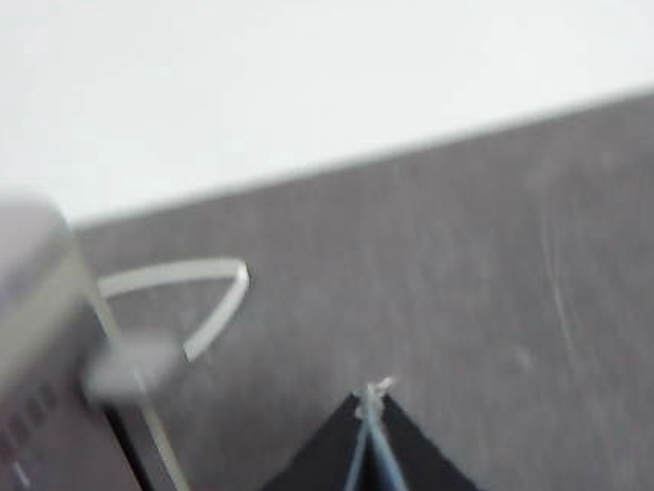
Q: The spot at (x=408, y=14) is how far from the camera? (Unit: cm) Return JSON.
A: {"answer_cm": 69.6}
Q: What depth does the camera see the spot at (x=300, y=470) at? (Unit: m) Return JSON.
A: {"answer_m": 0.096}
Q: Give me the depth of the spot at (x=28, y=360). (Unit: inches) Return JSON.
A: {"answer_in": 8.5}
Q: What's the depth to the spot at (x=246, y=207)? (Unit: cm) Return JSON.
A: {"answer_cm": 72.0}
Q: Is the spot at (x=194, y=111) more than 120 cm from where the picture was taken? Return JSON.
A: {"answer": false}
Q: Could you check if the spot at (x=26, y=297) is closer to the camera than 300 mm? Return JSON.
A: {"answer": true}
